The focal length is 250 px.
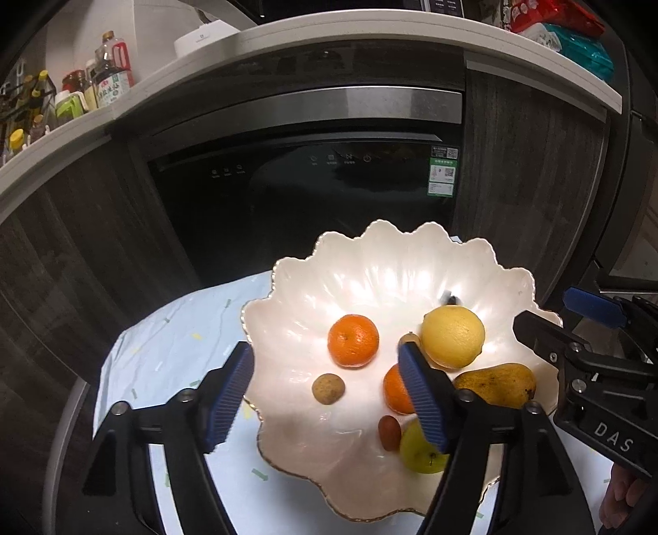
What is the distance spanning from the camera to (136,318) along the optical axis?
447 mm

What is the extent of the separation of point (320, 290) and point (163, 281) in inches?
19.14

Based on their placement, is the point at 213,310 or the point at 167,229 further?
the point at 167,229

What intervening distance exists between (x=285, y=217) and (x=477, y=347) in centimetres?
38.1

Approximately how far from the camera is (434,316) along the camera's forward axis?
0.665 ft

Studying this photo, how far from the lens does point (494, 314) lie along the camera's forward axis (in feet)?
0.733

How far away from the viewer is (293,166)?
0.376 metres

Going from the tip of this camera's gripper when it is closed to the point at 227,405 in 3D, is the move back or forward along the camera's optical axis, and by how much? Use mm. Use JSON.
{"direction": "back", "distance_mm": 54}

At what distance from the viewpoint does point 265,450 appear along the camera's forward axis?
0.125m

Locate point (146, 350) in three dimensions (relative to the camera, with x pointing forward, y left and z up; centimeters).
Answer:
(25.8, 23.4, -9.1)

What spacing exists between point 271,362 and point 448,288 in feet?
0.666

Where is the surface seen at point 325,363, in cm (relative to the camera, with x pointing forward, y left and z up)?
(23.1, 0.1, -7.9)

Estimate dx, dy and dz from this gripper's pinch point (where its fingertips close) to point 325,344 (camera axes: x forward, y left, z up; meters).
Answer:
(0.115, 0.001, -0.029)

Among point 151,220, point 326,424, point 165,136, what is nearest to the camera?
point 326,424

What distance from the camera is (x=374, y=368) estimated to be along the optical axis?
0.223 meters

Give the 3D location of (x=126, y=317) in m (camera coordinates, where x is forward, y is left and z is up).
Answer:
(0.419, 0.434, -0.081)

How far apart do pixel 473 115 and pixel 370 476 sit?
0.435 m

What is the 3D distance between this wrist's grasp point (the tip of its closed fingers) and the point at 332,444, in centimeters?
10.0

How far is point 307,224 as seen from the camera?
17.91 inches

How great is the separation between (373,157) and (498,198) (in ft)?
0.743

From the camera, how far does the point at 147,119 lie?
1.048ft

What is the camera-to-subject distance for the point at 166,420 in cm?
5.7

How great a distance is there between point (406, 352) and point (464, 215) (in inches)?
14.58

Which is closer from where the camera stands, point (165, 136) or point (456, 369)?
point (456, 369)

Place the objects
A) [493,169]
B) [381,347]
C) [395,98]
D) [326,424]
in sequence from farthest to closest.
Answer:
[493,169] → [395,98] → [381,347] → [326,424]

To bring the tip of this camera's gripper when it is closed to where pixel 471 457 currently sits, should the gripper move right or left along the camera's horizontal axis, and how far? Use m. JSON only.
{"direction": "right", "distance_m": 0.039}

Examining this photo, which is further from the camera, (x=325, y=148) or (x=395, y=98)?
(x=325, y=148)
